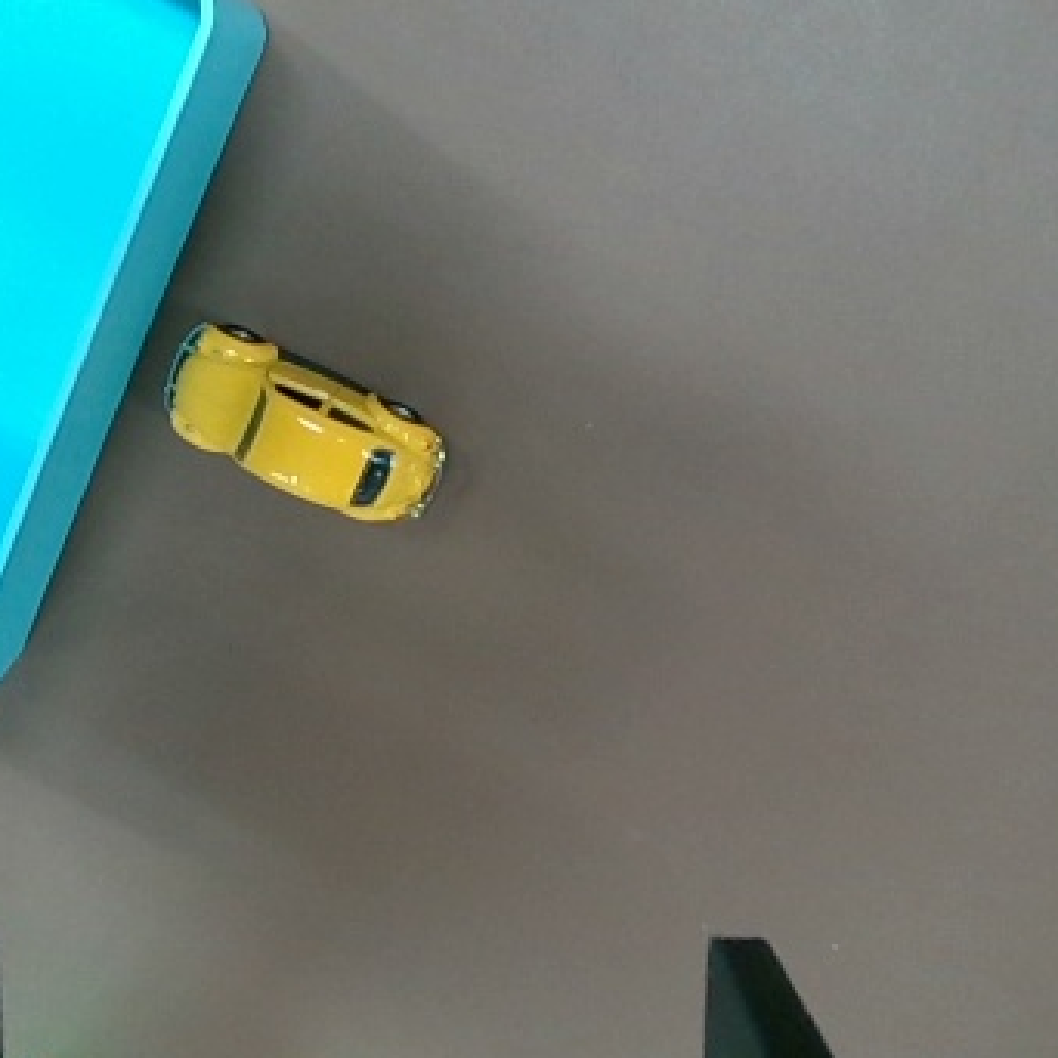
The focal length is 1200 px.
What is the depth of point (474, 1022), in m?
0.58
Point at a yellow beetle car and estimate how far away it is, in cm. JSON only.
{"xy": [295, 425], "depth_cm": 44.9}
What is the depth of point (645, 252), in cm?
44.7
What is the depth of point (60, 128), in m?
0.46
